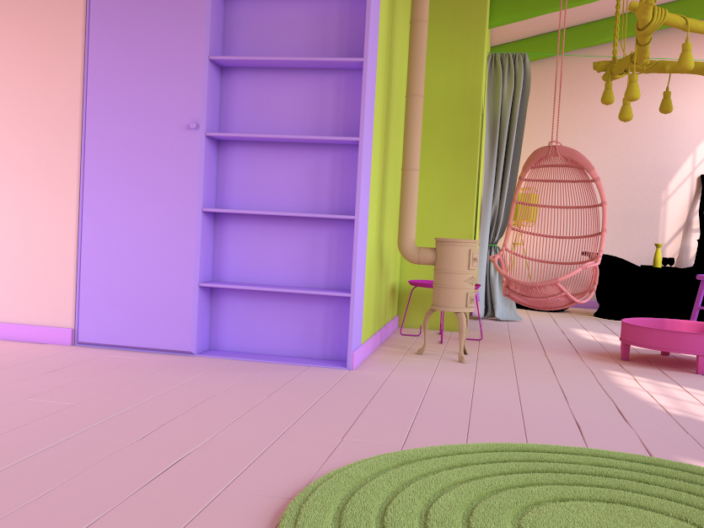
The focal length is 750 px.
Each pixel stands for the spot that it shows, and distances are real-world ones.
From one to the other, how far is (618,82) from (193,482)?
27.7 feet

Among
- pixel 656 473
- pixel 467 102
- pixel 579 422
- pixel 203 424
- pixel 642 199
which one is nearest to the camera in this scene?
pixel 656 473

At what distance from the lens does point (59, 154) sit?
4846 millimetres

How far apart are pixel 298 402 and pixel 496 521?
1654mm

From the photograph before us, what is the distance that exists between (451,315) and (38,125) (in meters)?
3.66

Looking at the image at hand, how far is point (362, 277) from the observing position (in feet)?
15.5

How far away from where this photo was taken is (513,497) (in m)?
2.33

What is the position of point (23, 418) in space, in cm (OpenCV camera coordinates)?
(-137, 64, 311)

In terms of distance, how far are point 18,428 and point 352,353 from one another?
81.1 inches

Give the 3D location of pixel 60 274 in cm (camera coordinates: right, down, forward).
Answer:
(-190, 7, 488)

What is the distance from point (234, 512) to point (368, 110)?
2.92 meters

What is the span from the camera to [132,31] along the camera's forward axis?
4.70 m

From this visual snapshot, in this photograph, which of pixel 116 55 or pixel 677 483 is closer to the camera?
pixel 677 483

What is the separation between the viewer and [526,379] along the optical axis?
4570 millimetres

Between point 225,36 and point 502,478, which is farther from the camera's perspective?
point 225,36

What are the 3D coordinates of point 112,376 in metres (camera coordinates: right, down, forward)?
(-1.28, 0.60, 4.00)

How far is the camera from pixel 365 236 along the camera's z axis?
15.6 feet

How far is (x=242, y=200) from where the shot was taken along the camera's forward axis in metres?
4.87

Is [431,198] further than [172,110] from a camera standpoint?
Yes

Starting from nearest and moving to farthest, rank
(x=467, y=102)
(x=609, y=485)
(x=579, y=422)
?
(x=609, y=485) < (x=579, y=422) < (x=467, y=102)

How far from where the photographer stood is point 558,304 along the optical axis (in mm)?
5801

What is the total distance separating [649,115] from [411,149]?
5390 millimetres

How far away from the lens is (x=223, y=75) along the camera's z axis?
192 inches
